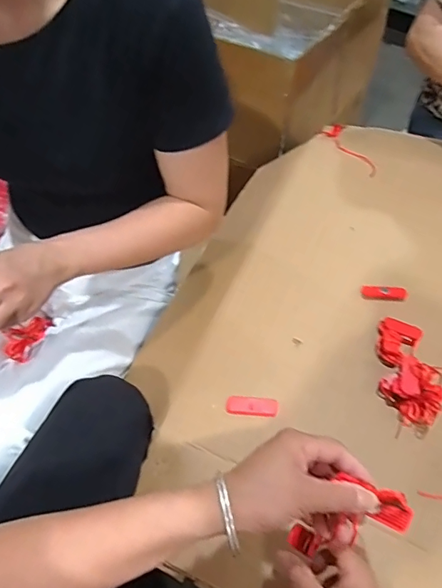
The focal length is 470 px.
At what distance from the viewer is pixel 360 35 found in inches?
44.17

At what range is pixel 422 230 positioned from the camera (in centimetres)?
72.5

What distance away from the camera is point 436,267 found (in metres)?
0.681

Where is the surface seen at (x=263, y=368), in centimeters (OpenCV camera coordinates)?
(5.4, 9.5, 59.6)

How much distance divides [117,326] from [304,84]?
0.636 meters

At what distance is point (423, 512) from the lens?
493 mm

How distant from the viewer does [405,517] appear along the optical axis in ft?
1.113

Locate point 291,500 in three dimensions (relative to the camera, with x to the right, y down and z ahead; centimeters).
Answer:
(4.9, 14.3, 32.3)

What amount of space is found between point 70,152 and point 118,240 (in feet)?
0.351

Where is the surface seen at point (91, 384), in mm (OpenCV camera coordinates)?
(-149, 104, 535)

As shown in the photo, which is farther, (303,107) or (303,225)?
(303,107)

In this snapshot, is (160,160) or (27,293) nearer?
(27,293)

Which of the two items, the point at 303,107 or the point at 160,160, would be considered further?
the point at 303,107

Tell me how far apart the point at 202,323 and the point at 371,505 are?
1.193 feet

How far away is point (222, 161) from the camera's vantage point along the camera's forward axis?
561 millimetres

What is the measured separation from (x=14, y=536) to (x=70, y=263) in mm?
265

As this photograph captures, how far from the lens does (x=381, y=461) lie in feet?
1.720

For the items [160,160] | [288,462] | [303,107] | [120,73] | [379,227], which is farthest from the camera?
[303,107]

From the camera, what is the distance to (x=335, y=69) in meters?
1.077

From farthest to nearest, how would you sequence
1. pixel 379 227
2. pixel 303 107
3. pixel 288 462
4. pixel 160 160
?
pixel 303 107
pixel 379 227
pixel 160 160
pixel 288 462

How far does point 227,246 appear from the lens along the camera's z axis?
772 mm

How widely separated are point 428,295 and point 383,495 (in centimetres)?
38.0

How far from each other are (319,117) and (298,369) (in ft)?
2.515
